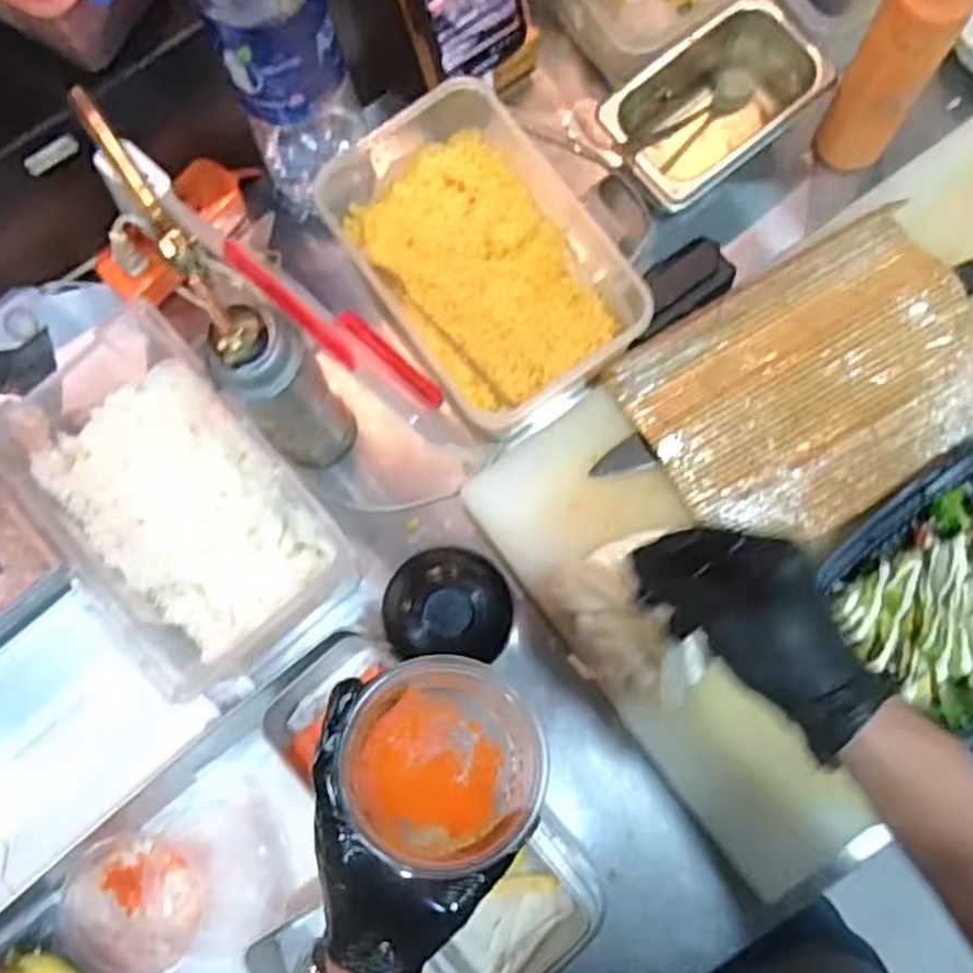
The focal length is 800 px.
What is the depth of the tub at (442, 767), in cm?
43.0
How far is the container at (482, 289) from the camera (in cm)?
64.8
